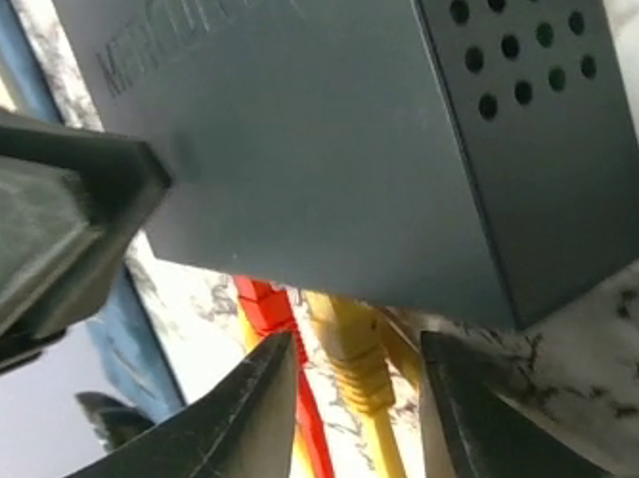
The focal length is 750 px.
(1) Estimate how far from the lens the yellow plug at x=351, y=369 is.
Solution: It's about 14.9 cm away.
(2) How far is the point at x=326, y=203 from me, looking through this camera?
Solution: 10.7 cm, roughly.
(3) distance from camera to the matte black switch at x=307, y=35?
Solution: It's roughly 9.3 cm from the lens.
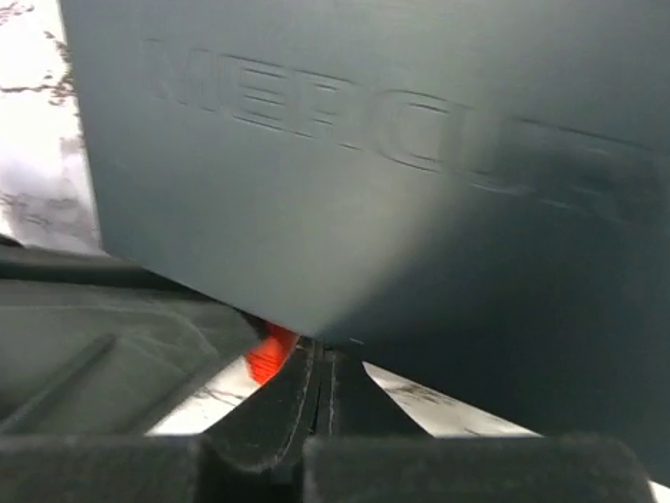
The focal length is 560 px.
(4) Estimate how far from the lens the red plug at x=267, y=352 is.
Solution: It's about 15.0 cm away.
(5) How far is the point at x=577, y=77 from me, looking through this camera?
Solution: 7.2 cm, roughly.
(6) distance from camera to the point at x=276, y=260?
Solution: It's roughly 11.5 cm from the lens.
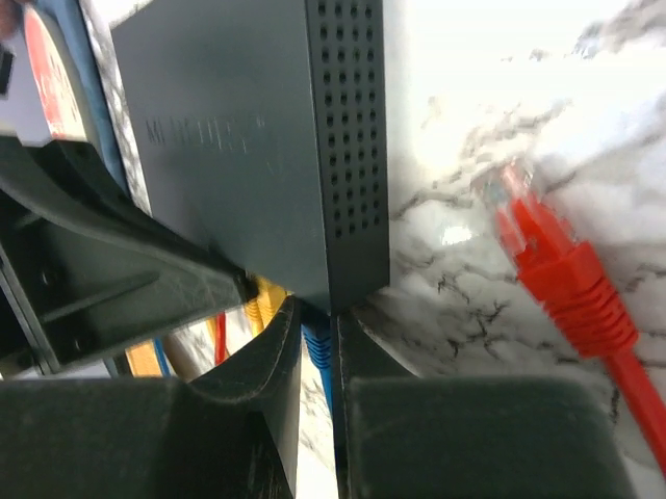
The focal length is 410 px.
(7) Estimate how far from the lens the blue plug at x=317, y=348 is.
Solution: It's about 14.5 cm away.
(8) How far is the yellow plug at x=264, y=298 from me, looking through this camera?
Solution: 16.7 cm, roughly.
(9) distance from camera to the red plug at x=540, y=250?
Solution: It's roughly 7.9 cm from the lens.
